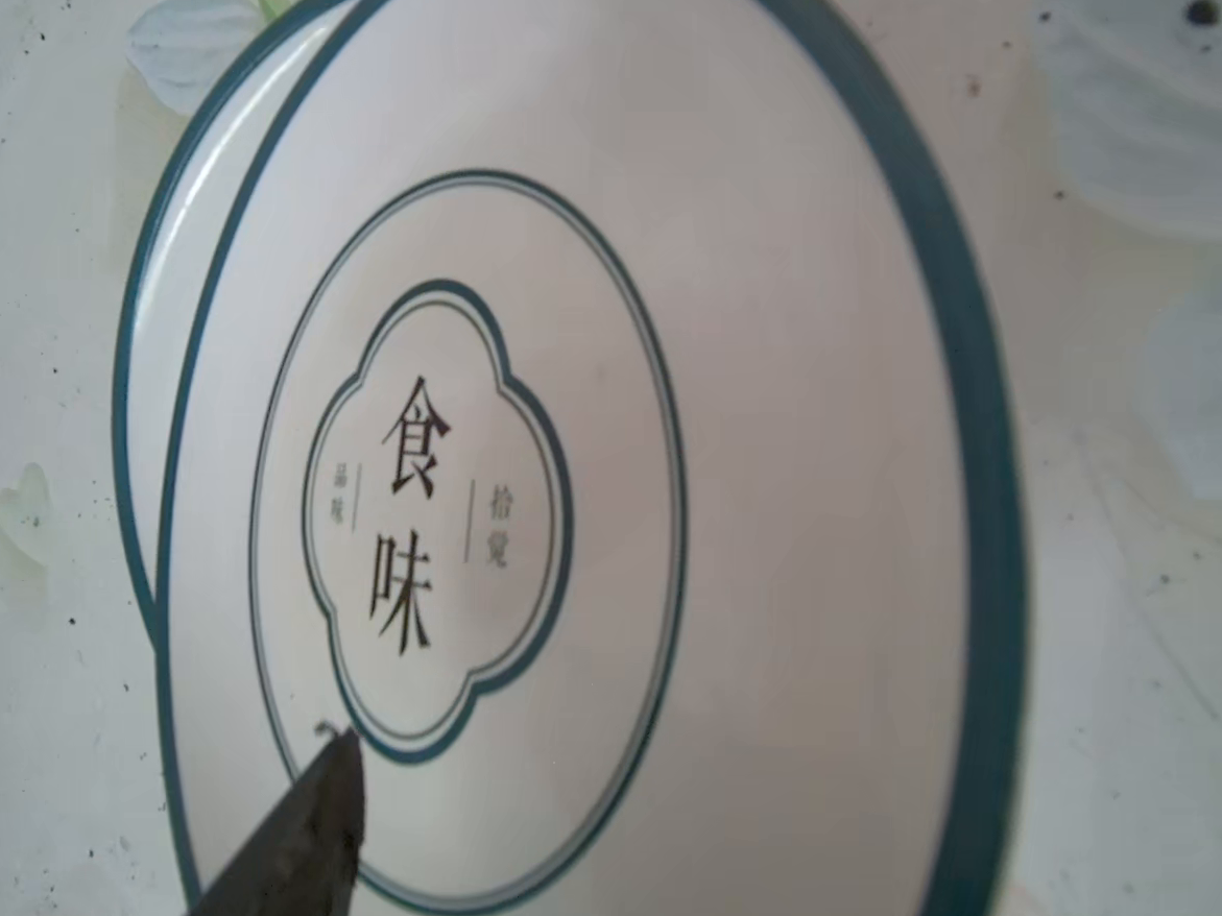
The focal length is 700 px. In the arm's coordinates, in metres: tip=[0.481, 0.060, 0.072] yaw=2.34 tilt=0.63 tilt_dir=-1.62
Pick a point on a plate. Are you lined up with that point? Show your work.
Plate: pixel (233, 117)
Spot straight below the gripper: (691, 624)
Offset right in the image ≈ -0.128 m
Offset up in the image ≈ 0.116 m
Image right, in the arm's axes = (cos(yaw), sin(yaw)) = (cos(2.34), sin(2.34)) = (-0.696, 0.718)
Image up, in the arm's axes = (-sin(yaw), cos(yaw)) = (-0.718, -0.696)
Move = offset right × image right + offset up × image up = -0.128 × (-0.696, 0.718) + 0.116 × (-0.718, -0.696) = (0.006, -0.173) m
New position = tip + move = (0.481, 0.060) + (0.006, -0.173) = (0.487, -0.113) m
Length of the move = √(0.006² + (-0.173)²) = 0.173 m
Lined up (within 0.02 m)? 0.173 ≥ 0.02, so no
